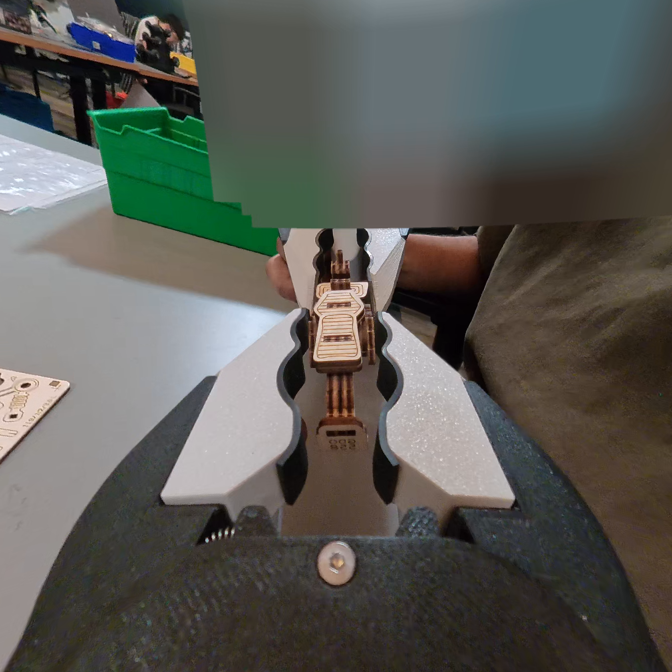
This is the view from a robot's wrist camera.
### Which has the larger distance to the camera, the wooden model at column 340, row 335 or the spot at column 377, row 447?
The wooden model at column 340, row 335 sits farther back.

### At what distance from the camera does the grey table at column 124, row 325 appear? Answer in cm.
About 25.9 cm.

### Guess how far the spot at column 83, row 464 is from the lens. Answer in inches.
Close to 6.7 in.

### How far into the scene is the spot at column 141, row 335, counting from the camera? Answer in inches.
Close to 10.1 in.

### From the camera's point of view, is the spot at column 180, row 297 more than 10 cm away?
yes

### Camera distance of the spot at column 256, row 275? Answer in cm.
The spot at column 256, row 275 sits about 39.1 cm away.

